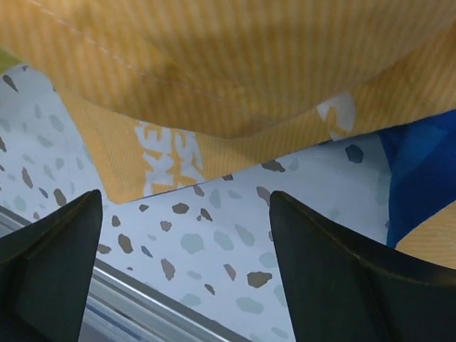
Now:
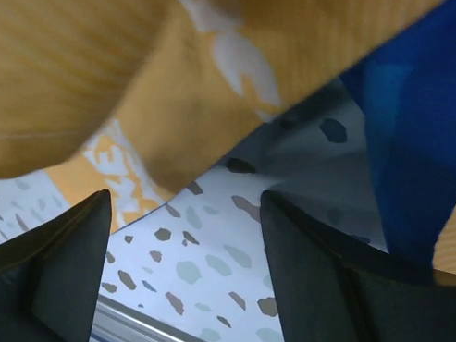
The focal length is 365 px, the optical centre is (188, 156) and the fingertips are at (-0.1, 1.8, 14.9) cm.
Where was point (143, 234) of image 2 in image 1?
[161, 205]
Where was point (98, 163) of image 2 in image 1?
[145, 138]
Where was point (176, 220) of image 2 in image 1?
[198, 198]
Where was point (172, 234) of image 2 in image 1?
[189, 209]
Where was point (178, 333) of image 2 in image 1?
[160, 296]
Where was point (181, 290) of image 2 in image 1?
[178, 258]
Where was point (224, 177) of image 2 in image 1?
[256, 170]
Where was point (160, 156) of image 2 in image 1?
[215, 145]
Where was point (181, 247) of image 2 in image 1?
[194, 221]
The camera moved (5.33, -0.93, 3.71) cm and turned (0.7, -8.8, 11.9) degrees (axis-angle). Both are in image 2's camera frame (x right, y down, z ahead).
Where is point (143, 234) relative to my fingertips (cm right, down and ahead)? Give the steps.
Match in image 1: (161, 205)
Lens distortion: small
With the camera's turn undone = (161, 205) rotated by (-0.7, 8.8, -11.9) degrees = (228, 208)
Parallax in x = 228 − 143 = 85 px
Pixels from centre = 228 − 188 = 40 px
Depth = (focal length × move right − pixels from centre × move ahead) ÷ parallax = (365 × 5.33 − 40 × 3.71) ÷ 85 = (1945.45 − 148.4) ÷ 85 = 1797.05 ÷ 85 = 21.1 cm
Right of the camera = (x − centre x) × depth ÷ focal length = (143 − 188) × 21.1 ÷ 365 = -2.6 cm
Down from the camera = (y − centre y) × depth ÷ focal length = (234 − 156) × 21.1 ÷ 365 = 4.5 cm
From the fingertips = (right, down, depth) − fingertips = (-2.6, 4.5, 21.1) − (-0.1, 1.8, 14.9) = (-2.5, 2.7, 6.2) cm
Is that point where the fingertips would close? no
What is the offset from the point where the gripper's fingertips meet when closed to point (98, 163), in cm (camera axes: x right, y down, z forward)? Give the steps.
Match in image 1: (145, 138)
Lens distortion: small
With the camera's turn undone = (145, 138) rotated by (-0.7, 8.8, -11.9) degrees = (199, 146)
Parallax in x = 199 − 98 = 101 px
Pixels from centre = 199 − 188 = 11 px
Depth = (focal length × move right − pixels from centre × move ahead) ÷ parallax = (365 × 5.33 − 11 × 3.71) ÷ 101 = (1945.45 − 40.81) ÷ 101 = 1904.64 ÷ 101 = 18.9 cm
Right of the camera = (x − centre x) × depth ÷ focal length = (98 − 188) × 18.9 ÷ 365 = -4.7 cm
Down from the camera = (y − centre y) × depth ÷ focal length = (163 − 156) × 18.9 ÷ 365 = 0.4 cm
From the fingertips = (right, down, depth) − fingertips = (-4.7, 0.4, 18.9) − (-0.1, 1.8, 14.9) = (-4.6, -1.4, 4.0) cm
Is that point where the fingertips would close? no
